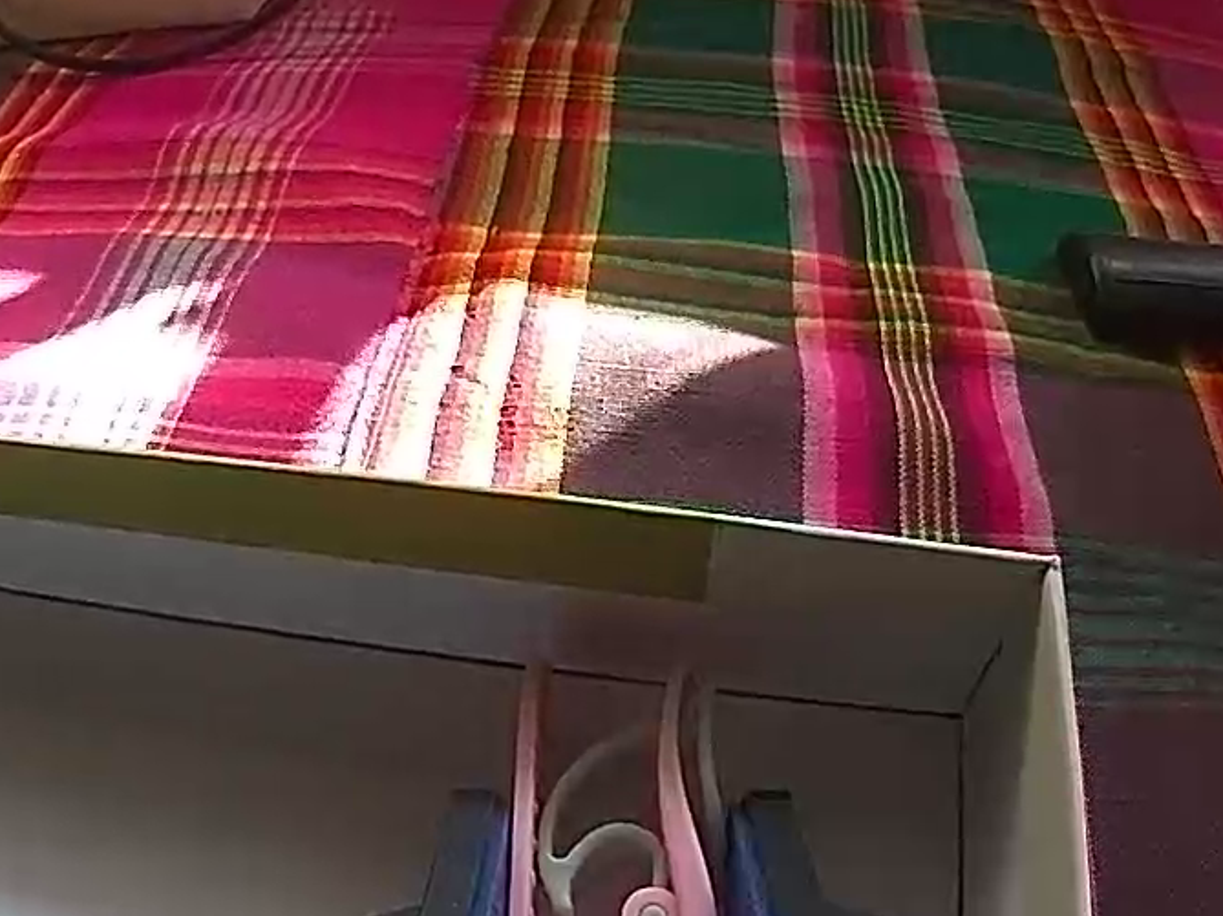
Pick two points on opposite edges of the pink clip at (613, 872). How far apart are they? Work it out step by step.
Actual span ≈ 2.0 cm
Edges: (510, 872), (708, 872)
Span in the image = 708 - 510 = 198 px
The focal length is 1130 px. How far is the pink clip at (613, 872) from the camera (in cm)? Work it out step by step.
Depth = focal length · actual span / span in the image = 1130 · 2.0 / 198 = 11.4 cm
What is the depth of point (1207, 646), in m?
0.15
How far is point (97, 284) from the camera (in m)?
0.20
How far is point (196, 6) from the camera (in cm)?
25.2
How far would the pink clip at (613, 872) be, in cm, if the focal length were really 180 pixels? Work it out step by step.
Depth = focal length · actual span / span in the image = 180 · 2.0 / 198 = 1.8 cm
